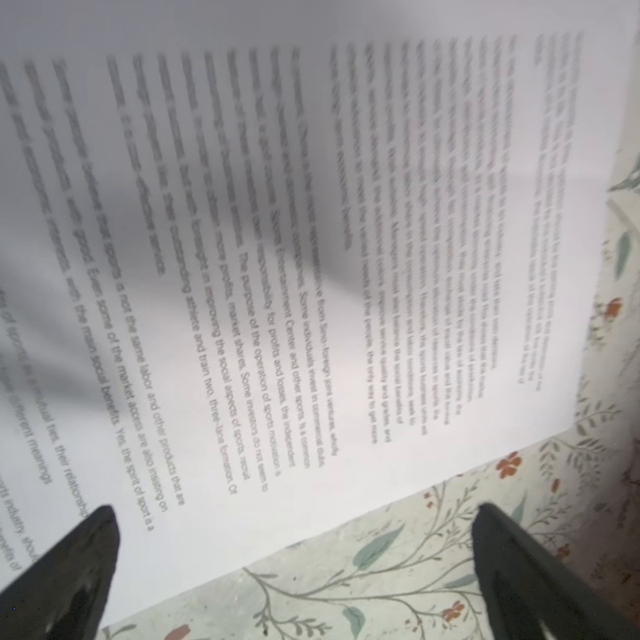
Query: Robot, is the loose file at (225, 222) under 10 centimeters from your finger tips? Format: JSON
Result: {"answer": true}
